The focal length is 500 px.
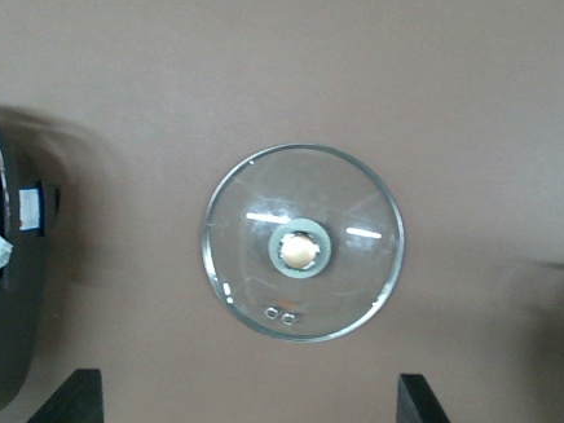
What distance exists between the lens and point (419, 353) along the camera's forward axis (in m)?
0.605

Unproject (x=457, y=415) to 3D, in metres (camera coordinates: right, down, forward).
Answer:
(0.213, 0.248, 0.606)

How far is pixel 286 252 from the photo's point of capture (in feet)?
1.827

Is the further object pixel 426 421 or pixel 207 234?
pixel 207 234

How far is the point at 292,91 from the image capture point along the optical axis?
0.599 m

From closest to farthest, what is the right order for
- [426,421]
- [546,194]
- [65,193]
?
[426,421]
[546,194]
[65,193]

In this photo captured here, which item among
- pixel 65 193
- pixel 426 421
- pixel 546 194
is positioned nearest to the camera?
pixel 426 421

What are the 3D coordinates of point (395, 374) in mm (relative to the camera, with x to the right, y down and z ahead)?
(138, 198, 609)

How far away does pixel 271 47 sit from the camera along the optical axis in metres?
0.598

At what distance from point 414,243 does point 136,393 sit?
0.397 m

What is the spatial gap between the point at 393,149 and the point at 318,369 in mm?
282

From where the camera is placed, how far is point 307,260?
1.824 ft

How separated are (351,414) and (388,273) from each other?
7.15 inches

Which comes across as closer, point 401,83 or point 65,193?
point 401,83

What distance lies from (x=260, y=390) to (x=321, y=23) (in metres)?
0.452

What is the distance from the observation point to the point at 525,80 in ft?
1.893

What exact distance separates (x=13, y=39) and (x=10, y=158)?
0.720 feet

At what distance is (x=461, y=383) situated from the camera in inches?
23.75

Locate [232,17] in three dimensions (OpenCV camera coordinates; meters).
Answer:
(-0.060, -0.233, 0.600)

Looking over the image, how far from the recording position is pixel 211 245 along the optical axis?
61.8 cm

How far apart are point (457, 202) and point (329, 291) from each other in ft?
0.609

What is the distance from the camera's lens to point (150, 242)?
0.624 metres
